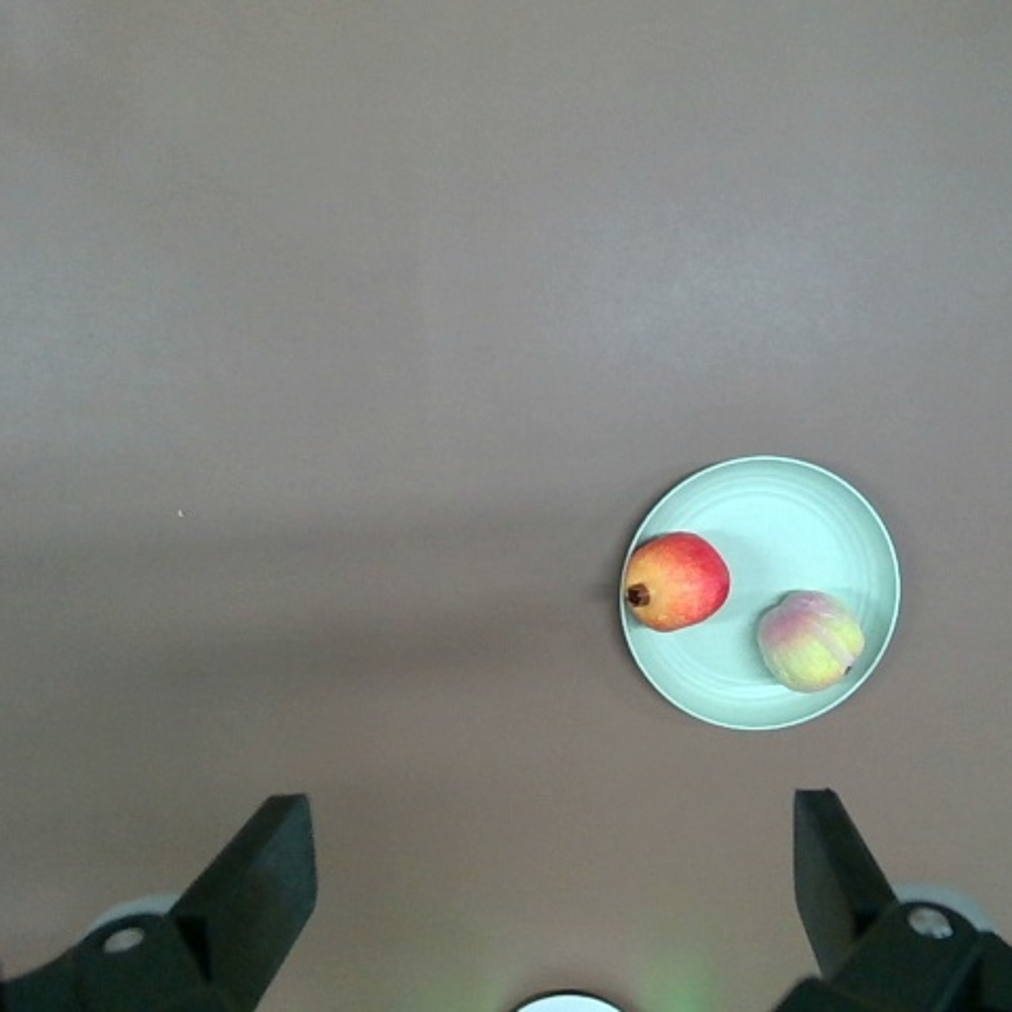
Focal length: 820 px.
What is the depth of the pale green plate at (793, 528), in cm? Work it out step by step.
Physical size ~ 22.1 cm
Edge pixels: (760, 456), (760, 728)
Size in pixels = 728 - 456 = 272 px
Distance = focal length * physical size / size in pixels = 820 * 22.1 / 272 = 66.6 cm
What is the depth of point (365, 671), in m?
0.68
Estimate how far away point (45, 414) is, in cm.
64.0
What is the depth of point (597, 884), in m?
0.71
